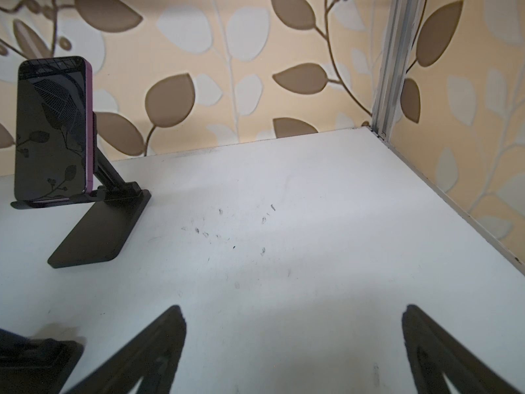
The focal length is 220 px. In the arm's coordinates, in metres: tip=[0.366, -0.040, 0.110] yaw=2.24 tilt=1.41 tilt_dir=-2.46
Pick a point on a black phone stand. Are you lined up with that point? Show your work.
Black phone stand: pixel (94, 241)
Spot straight below the gripper: (297, 392)
Error right in the picture: about -0.239 m
Error up in the picture: about 0.133 m
Picture right, in the arm's axes = (cos(yaw), sin(yaw)) = (cos(2.24), sin(2.24)) = (-0.620, 0.784)
Picture up, in the arm's axes = (-sin(yaw), cos(yaw)) = (-0.784, -0.620)
Move = error right * picture right + error up * picture up = -0.239 * (-0.620, 0.784) + 0.133 * (-0.784, -0.620) = (0.044, -0.270) m
Target = tip + move = (0.366, -0.040) + (0.044, -0.270) = (0.410, -0.310) m
Distance to move = sqrt(0.044^2 + (-0.270)^2) = 0.274 m
Lined up (within 0.02 m)? 0.274 >= 0.02, so no
